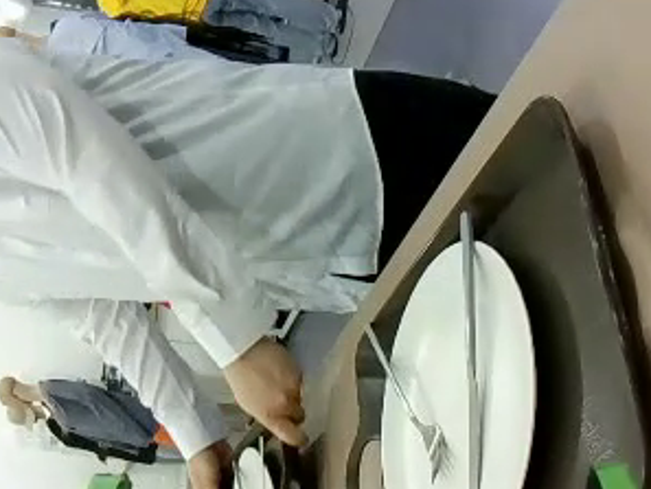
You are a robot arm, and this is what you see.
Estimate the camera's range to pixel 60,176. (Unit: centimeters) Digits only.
86.7
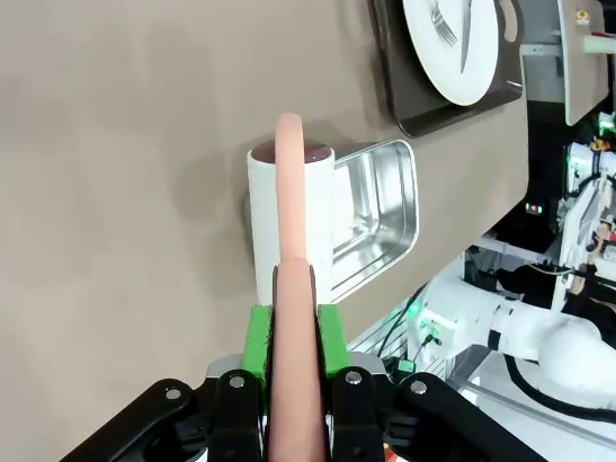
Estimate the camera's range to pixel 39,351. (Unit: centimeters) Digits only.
25.4
